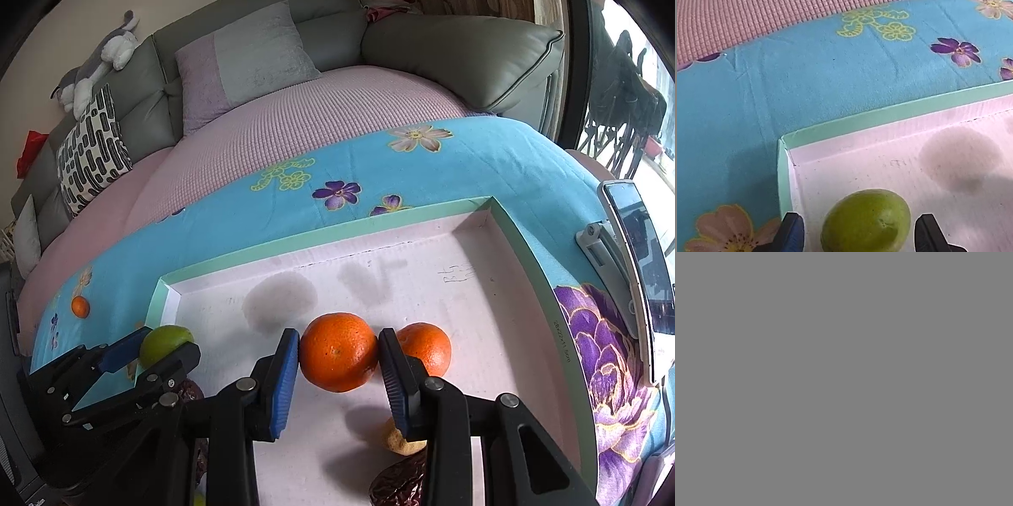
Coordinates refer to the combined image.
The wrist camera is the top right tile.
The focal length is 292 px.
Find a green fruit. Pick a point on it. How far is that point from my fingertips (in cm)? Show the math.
Where the fingertips would meet: at (856, 219), depth ≈ 13.1 cm
Green fruit: at (866, 230), depth ≈ 12.4 cm
Forward = object depth - fingertip depth = 12.4 - 13.1 = -0.7 cm
Right of the fingertips ≈ 0.5 cm
Down from the fingertips ≈ 0.3 cm
Straight-line distance = √(forward² + right² + down²) = √((-0.7)² + 0.5² + 0.3²) = 0.9 cm
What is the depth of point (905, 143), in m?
0.194
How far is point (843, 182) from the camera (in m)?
0.179
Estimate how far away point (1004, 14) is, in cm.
30.6
